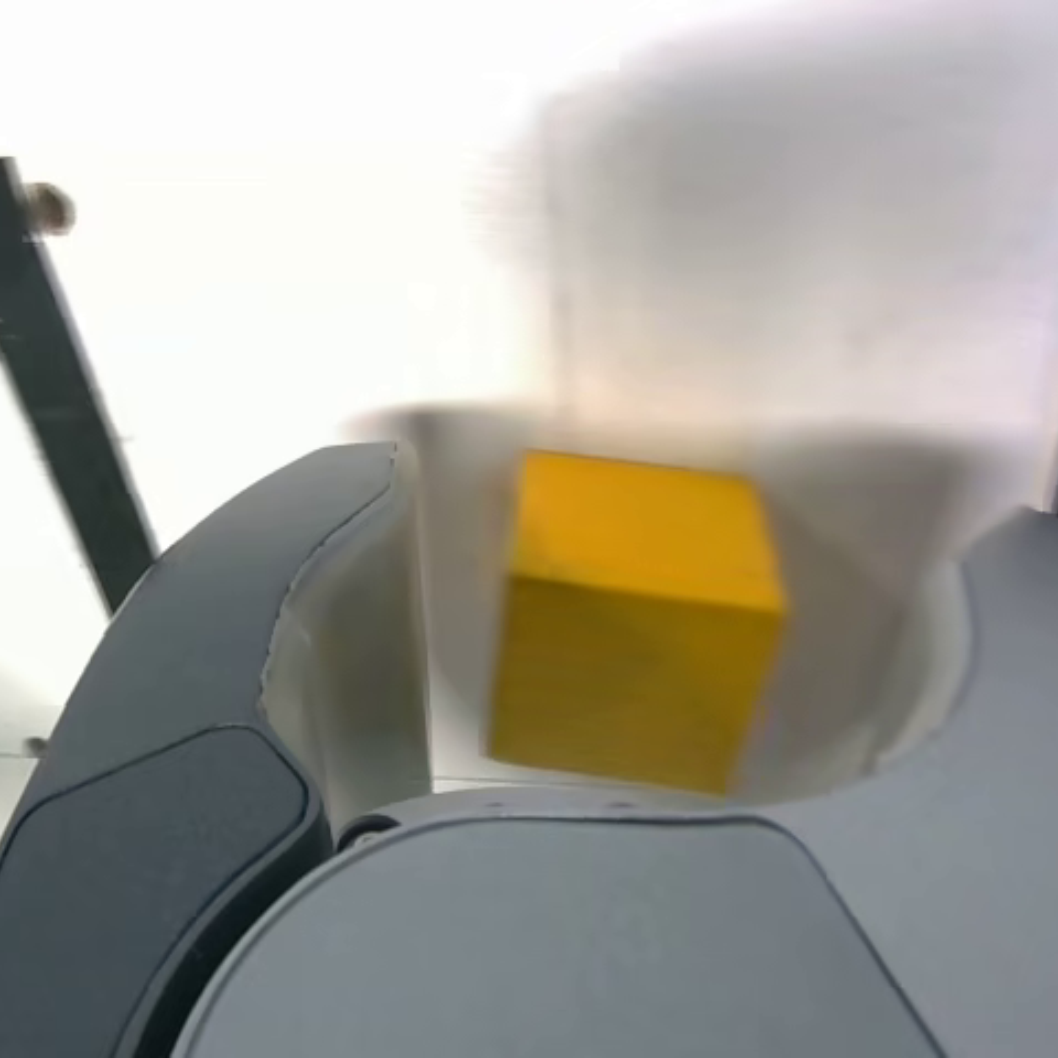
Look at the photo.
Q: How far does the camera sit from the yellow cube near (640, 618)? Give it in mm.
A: The depth is 126 millimetres.
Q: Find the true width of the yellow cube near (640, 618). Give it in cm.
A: That'd be about 4.0 centimetres.
